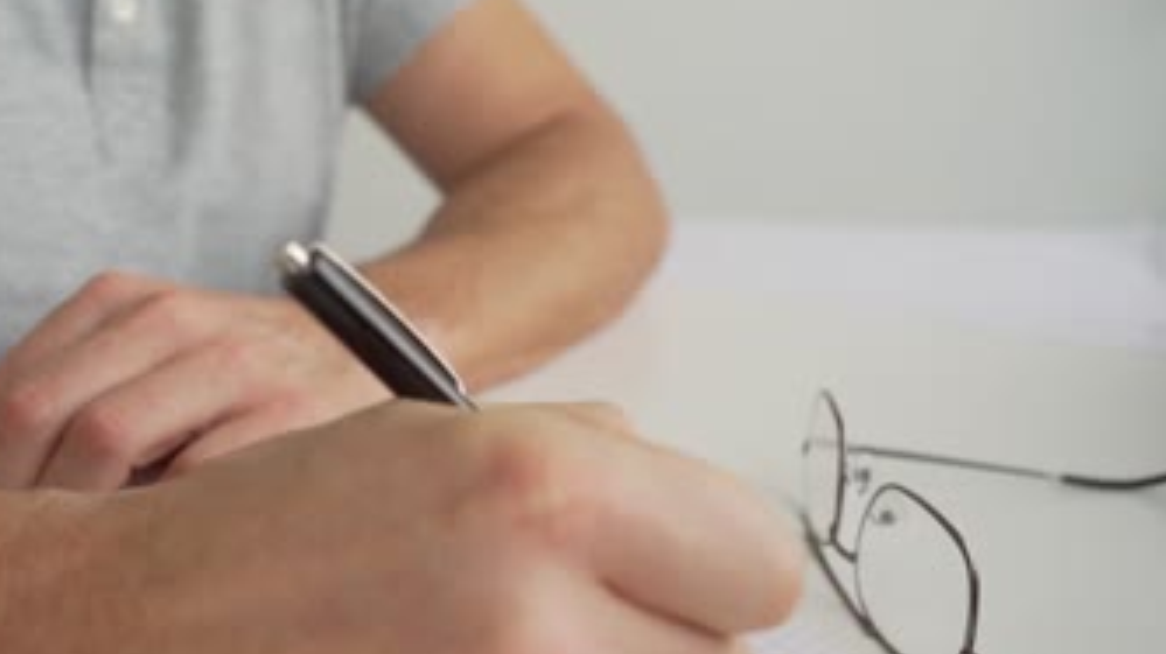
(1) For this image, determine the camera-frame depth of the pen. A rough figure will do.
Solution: 57 cm.
